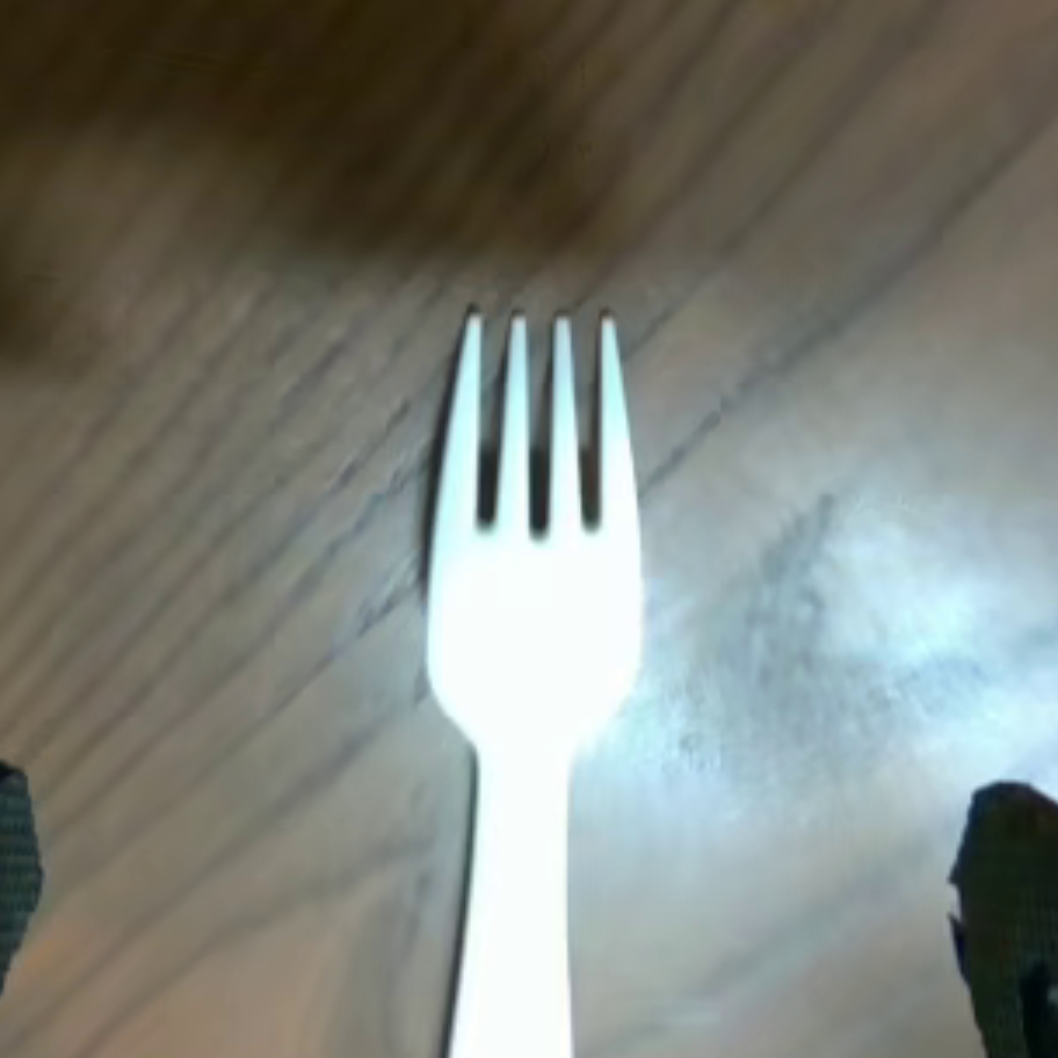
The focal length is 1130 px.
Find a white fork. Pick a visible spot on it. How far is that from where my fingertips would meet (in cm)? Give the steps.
Where the fingertips would meet: at (485, 862), depth ~ 9.5 cm
White fork: at (534, 589), depth ~ 14.2 cm
Forward = object depth - fingertip depth = 14.2 - 9.5 = 4.7 cm
Right of the fingertips ~ 0.6 cm
Down from the fingertips ~ -1.7 cm
Distance = sqrt(forward**2 + right**2 + down**2) = sqrt(4.7**2 + 0.6**2 + (-1.7)**2) = 5.0 cm
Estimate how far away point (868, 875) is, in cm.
16.4
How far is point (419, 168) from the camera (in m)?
0.126
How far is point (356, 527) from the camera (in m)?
0.142
